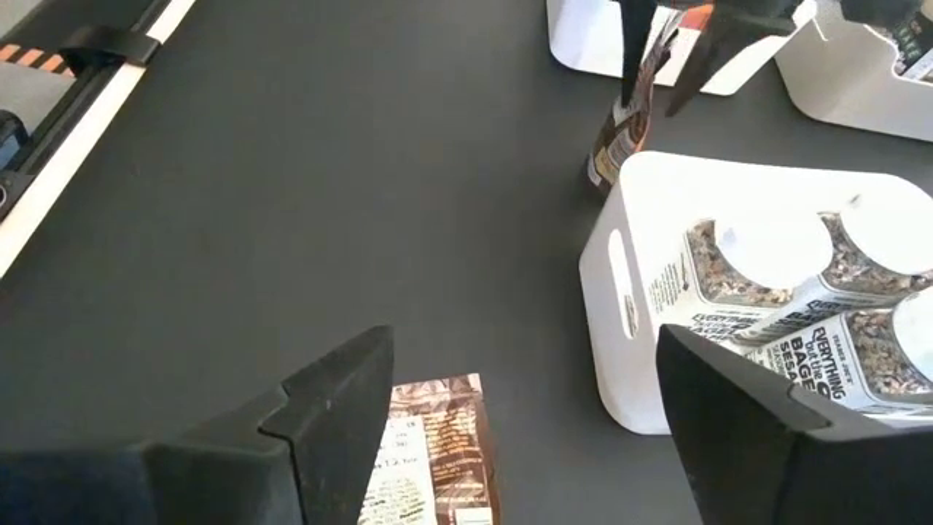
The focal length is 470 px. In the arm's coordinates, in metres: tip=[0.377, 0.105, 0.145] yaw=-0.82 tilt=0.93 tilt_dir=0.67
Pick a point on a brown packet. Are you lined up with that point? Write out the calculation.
Brown packet: at (424, 452)
Spot straight below the gripper: (457, 460)
Gap right in the image ≈ -0.016 m
Gap up in the image ≈ 0.003 m
Image right, in the arm's axes = (cos(yaw), sin(yaw)) = (cos(-0.82), sin(-0.82)) = (0.682, -0.731)
Image up, in the arm's axes = (-sin(yaw), cos(yaw)) = (0.731, 0.682)
Move = gap right * image right + gap up * image up = -0.016 * (0.682, -0.731) + 0.003 * (0.731, 0.682) = (-0.009, 0.014) m
Target = tip + move = (0.377, 0.105) + (-0.009, 0.014) = (0.368, 0.119) m
Distance to move = sqrt((-0.009)^2 + 0.014^2) = 0.017 m
Lined up (within 0.02 m)? 0.017 < 0.02, so yes
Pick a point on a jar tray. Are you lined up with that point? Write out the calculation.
Jar tray: at (643, 376)
Spot straight below the gripper: (457, 460)
Gap right in the image ≈ 0.080 m
Gap up in the image ≈ 0.028 m
Image right, in the arm's axes = (cos(yaw), sin(yaw)) = (cos(-0.82), sin(-0.82)) = (0.682, -0.731)
Image up, in the arm's axes = (-sin(yaw), cos(yaw)) = (0.731, 0.682)
Move = gap right * image right + gap up * image up = 0.080 * (0.682, -0.731) + 0.028 * (0.731, 0.682) = (0.075, -0.039) m
Target = tip + move = (0.377, 0.105) + (0.075, -0.039) = (0.452, 0.066) m
Distance to move = sqrt(0.075^2 + (-0.039)^2) = 0.085 m
Lined up (within 0.02 m)? 0.085 >= 0.02, so no
